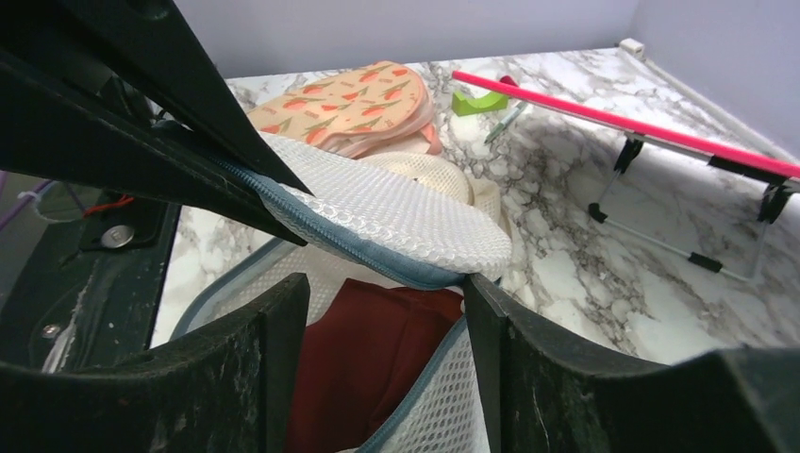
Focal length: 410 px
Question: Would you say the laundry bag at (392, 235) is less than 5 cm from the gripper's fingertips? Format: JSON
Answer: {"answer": true}

